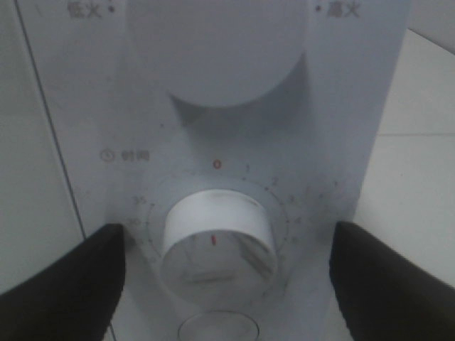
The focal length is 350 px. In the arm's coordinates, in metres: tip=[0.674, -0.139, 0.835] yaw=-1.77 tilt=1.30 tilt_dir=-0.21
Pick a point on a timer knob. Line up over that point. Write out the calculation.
Timer knob: at (217, 238)
Where the gripper would land: (228, 249)
Offset right in the picture ≈ -0.004 m
Offset up in the picture ≈ -0.008 m (as if seen from straight overhead; perspective puts the point's pixel above the landing spot)
Picture right, in the arm's axes = (cos(yaw), sin(yaw)) = (cos(-1.77), sin(-1.77)) = (-0.198, -0.980)
Picture up, in the arm's axes = (-sin(yaw), cos(yaw)) = (0.980, -0.198)
Move = offset right × picture right + offset up × picture up = -0.004 × (-0.198, -0.980) + (-0.008) × (0.980, -0.198) = (-0.007, 0.006) m
Target = tip + move = (0.674, -0.139) + (-0.007, 0.006) = (0.667, -0.133) m
Length of the move = √((-0.007)² + 0.006²) = 0.009 m
Lined up to begin with (within 0.02 m)? 0.009 < 0.02, so yes
